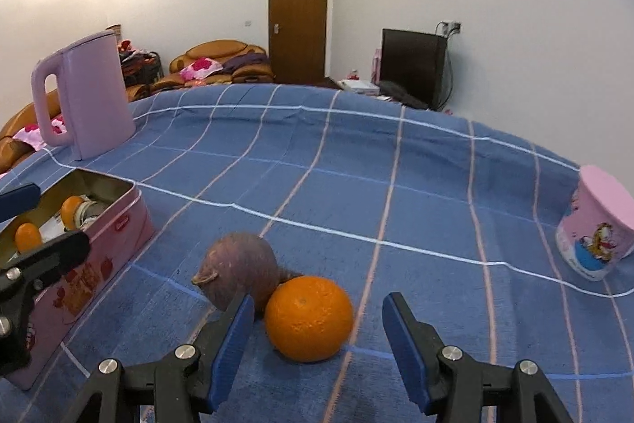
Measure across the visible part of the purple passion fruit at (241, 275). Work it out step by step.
Physical span ≈ 4.3 cm
Edge pixels: (210, 246), (268, 300)
Apparent span = √((268 − 210)² + (300 − 246)²) = 79 px
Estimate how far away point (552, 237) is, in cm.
21.9
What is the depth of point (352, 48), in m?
2.823
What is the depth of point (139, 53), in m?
2.688
